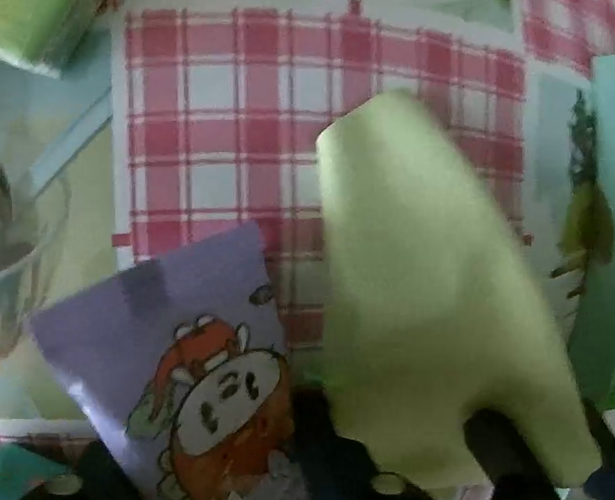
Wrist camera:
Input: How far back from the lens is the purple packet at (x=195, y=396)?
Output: 0.079 m
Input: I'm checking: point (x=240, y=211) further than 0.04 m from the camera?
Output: Yes
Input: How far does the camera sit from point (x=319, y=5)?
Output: 0.072 m
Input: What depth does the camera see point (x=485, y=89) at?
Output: 0.084 m
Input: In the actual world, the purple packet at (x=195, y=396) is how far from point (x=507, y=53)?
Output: 0.102 m
